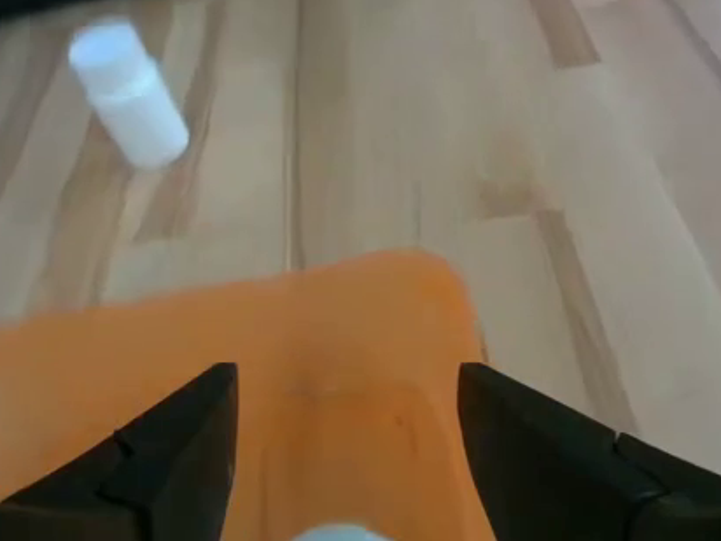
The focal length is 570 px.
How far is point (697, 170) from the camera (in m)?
0.246
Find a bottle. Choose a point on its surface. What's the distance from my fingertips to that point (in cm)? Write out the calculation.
Where the fingertips would meet: at (360, 395), depth ≈ 10.9 cm
Bottle: at (112, 63), depth ≈ 28.4 cm
Ahead = object depth - fingertip depth = 28.4 - 10.9 = 17.5 cm
Right of the fingertips ≈ -10.7 cm
Down from the fingertips ≈ -13.6 cm
Total distance = √(ahead² + right² + down²) = √(17.5² + (-10.7)² + (-13.6)²) = 24.6 cm
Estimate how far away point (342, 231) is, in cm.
27.1
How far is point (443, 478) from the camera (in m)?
0.197
